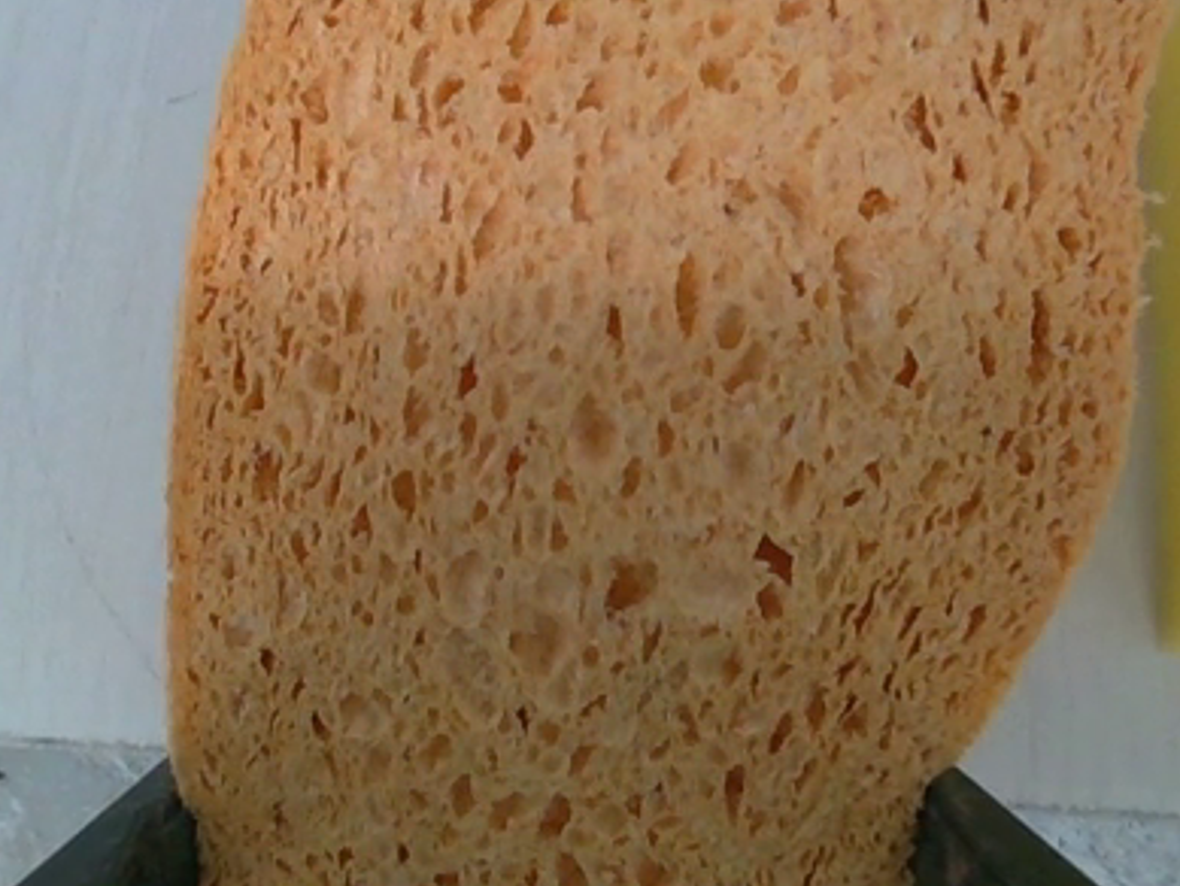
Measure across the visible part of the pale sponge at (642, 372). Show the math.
Physical span ≈ 6.2 cm
Opposite edges: (186, 324), (1124, 424)
Span in the image = √((1124 − 186)² + (424 − 324)²) = 943 px
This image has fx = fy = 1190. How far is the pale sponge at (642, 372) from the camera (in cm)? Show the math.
Depth = focal length × physical span ÷ span in the image = 1190 × 6.2 ÷ 943 = 7.8 cm
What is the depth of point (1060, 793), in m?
0.137
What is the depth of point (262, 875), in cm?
8.0
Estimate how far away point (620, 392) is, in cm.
7.6
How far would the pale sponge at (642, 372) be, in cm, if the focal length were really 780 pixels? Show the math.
Depth = focal length × physical span ÷ span in the image = 780 × 6.2 ÷ 943 = 5.1 cm
